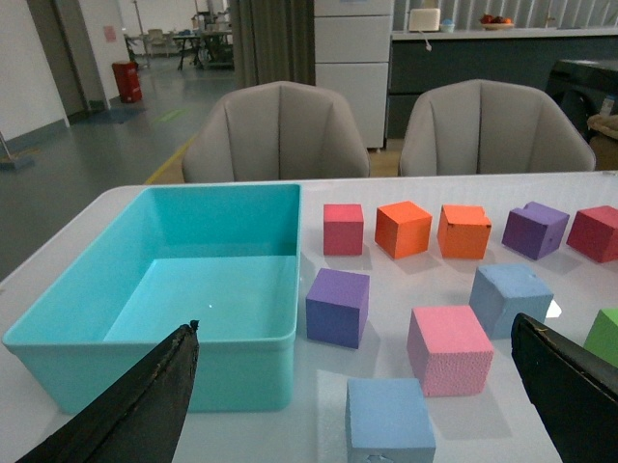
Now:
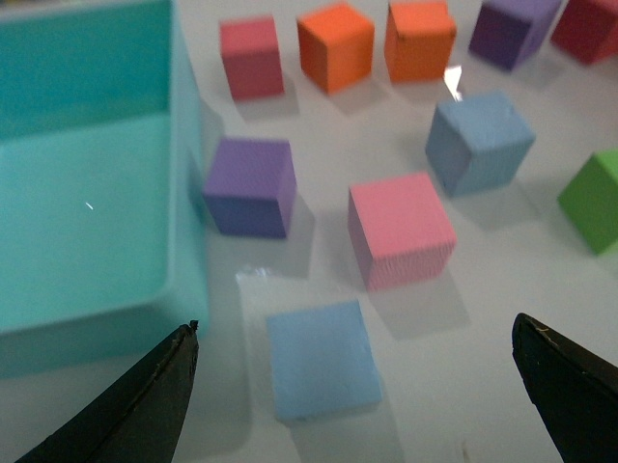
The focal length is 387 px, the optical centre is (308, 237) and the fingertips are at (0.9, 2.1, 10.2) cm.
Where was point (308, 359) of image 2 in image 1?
[379, 410]
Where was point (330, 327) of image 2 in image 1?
[396, 392]
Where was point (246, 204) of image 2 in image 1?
[336, 311]
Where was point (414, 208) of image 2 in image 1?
[461, 326]
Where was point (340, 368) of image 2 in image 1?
[403, 420]
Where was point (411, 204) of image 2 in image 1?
[459, 323]
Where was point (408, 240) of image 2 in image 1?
[457, 345]
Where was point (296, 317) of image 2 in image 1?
[370, 382]
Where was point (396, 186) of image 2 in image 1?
[447, 311]
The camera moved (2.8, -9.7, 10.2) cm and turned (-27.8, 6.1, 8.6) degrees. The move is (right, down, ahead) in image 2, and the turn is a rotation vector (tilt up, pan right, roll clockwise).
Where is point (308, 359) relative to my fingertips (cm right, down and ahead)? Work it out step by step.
Match in image 1: (379, 410)
Lens distortion: small
Without the rotation = (379, 410) rotated by (27.8, -6.1, -8.6) degrees = (342, 203)
Shift in y = 203 − 359 = -156 px
Pixels from centre = 203 − 237 = -34 px
Depth = (focal length × move down − pixels from centre × move ahead) / shift = (387 × (-9.7) − (-34) × 10.2) / (-156) = (-3753.9 − (-346.8)) / (-156) = -3407.1 / (-156) = 21.8 cm
Right of the camera = (x − centre x) × depth / focal length = (308 − 308) × 21.8 / 387 = 0.0 cm
Down from the camera = (y − centre y) × depth / focal length = (359 − 237) × 21.8 / 387 = 6.9 cm
From the fingertips = (right, down, depth) − fingertips = (0.0, 6.9, 21.8) − (0.9, 2.1, 10.2) = (-0.9, 4.8, 11.6) cm
Would closing now pinch that exact spot? no
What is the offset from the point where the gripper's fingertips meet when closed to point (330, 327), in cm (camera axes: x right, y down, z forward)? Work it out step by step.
Match in image 1: (396, 392)
Lens distortion: small
Without the rotation = (396, 392) rotated by (27.8, -6.1, -8.6) degrees = (356, 185)
Shift in y = 185 − 327 = -142 px
Pixels from centre = 185 − 237 = -52 px
Depth = (focal length × move down − pixels from centre × move ahead) / shift = (387 × (-9.7) − (-52) × 10.2) / (-142) = (-3753.9 − (-530.4)) / (-142) = -3223.5 / (-142) = 22.7 cm
Right of the camera = (x − centre x) × depth / focal length = (330 − 308) × 22.7 / 387 = 1.3 cm
Down from the camera = (y − centre y) × depth / focal length = (327 − 237) × 22.7 / 387 = 5.3 cm
From the fingertips = (right, down, depth) − fingertips = (1.3, 5.3, 22.7) − (0.9, 2.1, 10.2) = (0.4, 3.2, 12.5) cm
Would closing now pinch that exact spot? no
